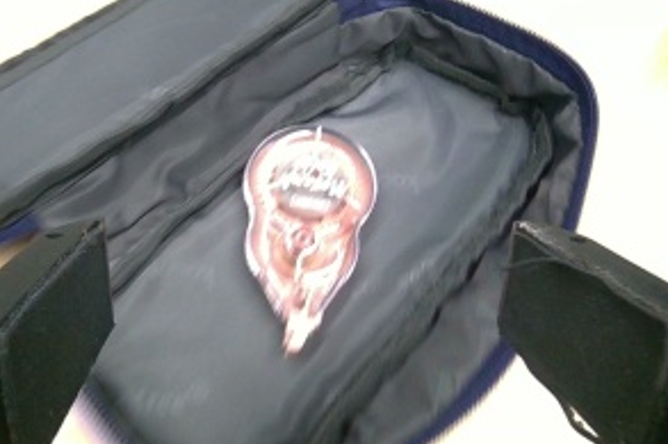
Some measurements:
Need to know the nearer one: the pouch at (110, 128) or the pink correction tape dispenser at (311, 176).
pouch
Quick check: width of the pink correction tape dispenser at (311, 176)? Use centimetres.
4
How far does the pink correction tape dispenser at (311, 176) sit from the pouch at (110, 128)? Use centimetres.
9
